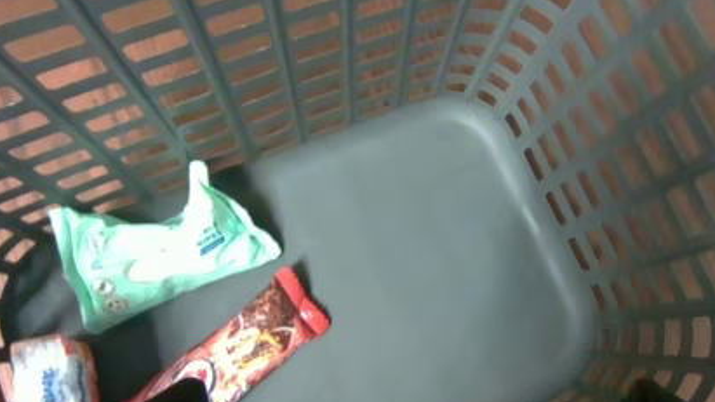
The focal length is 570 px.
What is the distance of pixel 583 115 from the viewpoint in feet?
1.058

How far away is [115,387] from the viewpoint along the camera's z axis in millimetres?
374

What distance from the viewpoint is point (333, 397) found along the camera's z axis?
37.5cm

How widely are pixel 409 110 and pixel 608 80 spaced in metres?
0.157

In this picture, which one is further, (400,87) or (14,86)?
(400,87)

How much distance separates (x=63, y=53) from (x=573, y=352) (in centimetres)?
34.6

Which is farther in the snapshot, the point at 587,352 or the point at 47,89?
the point at 587,352

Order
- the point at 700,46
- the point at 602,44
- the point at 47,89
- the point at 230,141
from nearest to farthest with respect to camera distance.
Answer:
the point at 700,46, the point at 47,89, the point at 602,44, the point at 230,141

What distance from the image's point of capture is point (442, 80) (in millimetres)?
395

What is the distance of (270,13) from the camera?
0.265 metres

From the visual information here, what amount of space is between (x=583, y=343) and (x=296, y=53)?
0.271 metres

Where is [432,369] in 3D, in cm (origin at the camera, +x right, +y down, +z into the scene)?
(5.2, 11.5, 38.0)

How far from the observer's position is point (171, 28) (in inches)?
9.84

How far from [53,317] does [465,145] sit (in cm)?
30.3

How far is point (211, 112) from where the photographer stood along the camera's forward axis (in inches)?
12.72

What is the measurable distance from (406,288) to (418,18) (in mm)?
181

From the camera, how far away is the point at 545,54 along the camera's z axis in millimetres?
333

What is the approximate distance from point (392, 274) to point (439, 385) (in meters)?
0.082

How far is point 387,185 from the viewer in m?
0.411

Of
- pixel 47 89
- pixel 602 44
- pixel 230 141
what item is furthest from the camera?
pixel 230 141

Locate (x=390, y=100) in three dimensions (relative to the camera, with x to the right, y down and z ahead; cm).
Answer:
(2.4, -7.0, 39.4)

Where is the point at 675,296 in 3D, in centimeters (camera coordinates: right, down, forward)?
(17.9, 5.4, 29.9)

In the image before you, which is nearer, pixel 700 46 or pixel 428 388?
pixel 700 46
